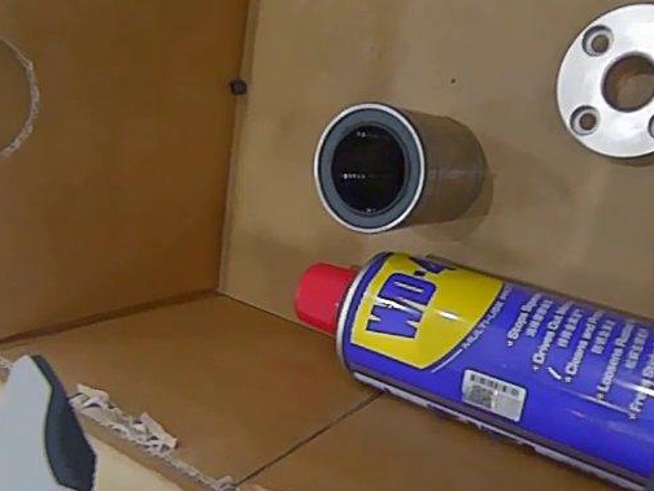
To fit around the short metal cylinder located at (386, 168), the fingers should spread 5 cm.
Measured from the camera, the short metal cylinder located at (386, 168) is 28 cm away.
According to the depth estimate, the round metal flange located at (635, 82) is 25 cm from the camera.
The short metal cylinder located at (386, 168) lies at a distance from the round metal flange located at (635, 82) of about 11 cm.
